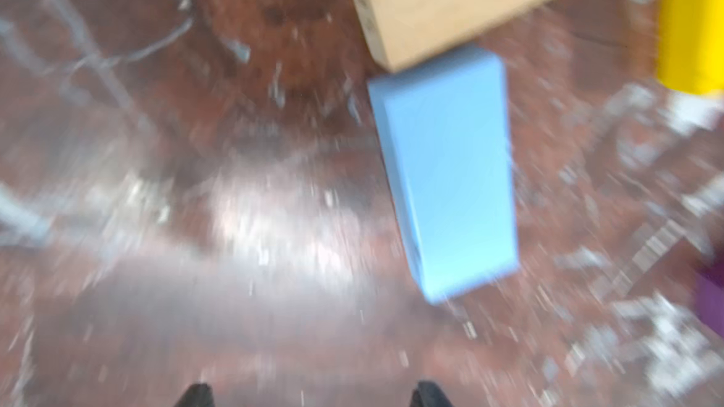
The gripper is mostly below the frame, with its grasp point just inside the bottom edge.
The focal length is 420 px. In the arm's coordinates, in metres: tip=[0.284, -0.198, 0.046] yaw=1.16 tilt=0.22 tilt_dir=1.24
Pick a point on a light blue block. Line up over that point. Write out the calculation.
Light blue block: pixel (441, 111)
Going straight down, the gripper lands at: (287, 285)
Gap right in the image ≈ 0.036 m
Gap up in the image ≈ 0.055 m
Image right, in the arm's axes = (cos(yaw), sin(yaw)) = (cos(1.16), sin(1.16)) = (0.399, 0.917)
Image up, in the arm's axes = (-sin(yaw), cos(yaw)) = (-0.917, 0.399)
Move = gap right × image right + gap up × image up = 0.036 × (0.399, 0.917) + 0.055 × (-0.917, 0.399) = (-0.036, 0.055) m
New position = tip + move = (0.284, -0.198) + (-0.036, 0.055) = (0.248, -0.143) m
Length of the move = √((-0.036)² + 0.055²) = 0.066 m
Lined up before the move (within 0.02 m)? 0.066 ≥ 0.02, so no
